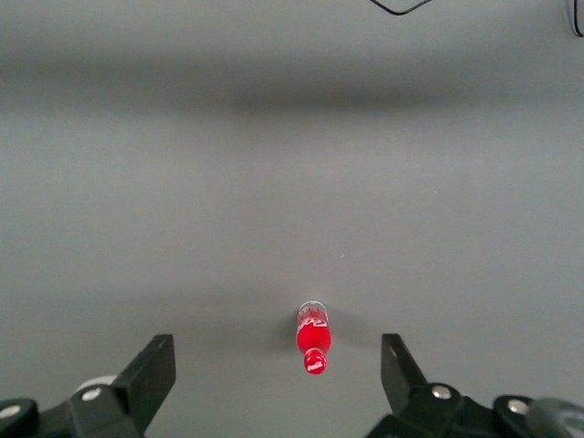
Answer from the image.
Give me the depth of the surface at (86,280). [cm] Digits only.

64.4

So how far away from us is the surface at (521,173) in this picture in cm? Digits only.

62.2

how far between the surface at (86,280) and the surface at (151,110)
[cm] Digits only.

32.0

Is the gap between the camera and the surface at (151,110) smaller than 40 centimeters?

nope

